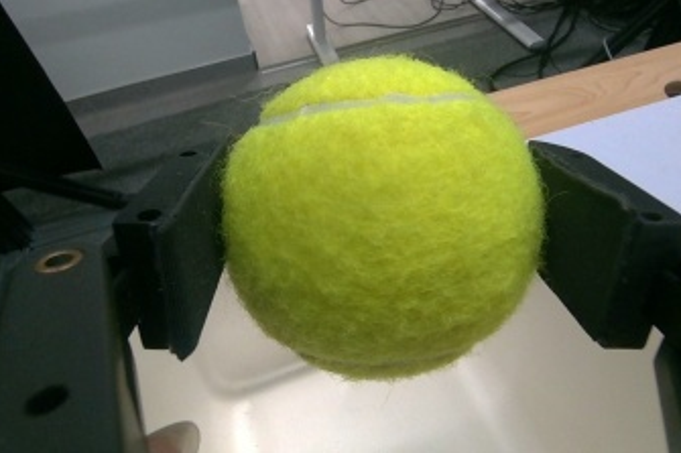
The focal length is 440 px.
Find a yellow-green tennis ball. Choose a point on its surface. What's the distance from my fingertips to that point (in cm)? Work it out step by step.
Where the fingertips would meet: at (366, 190), depth ≈ 10.8 cm
Yellow-green tennis ball: at (381, 220), depth ≈ 7.8 cm
Ahead = object depth - fingertip depth = 7.8 - 10.8 = -3.0 cm
Right of the fingertips ≈ 0.1 cm
Down from the fingertips ≈ 0.7 cm
Straight-line distance = sqrt(ahead^2 + right^2 + down^2) = sqrt((-3.0)^2 + 0.1^2 + 0.7^2) = 3.1 cm
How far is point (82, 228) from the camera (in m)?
1.27
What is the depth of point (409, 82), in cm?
8.8
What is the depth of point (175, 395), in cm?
27.4
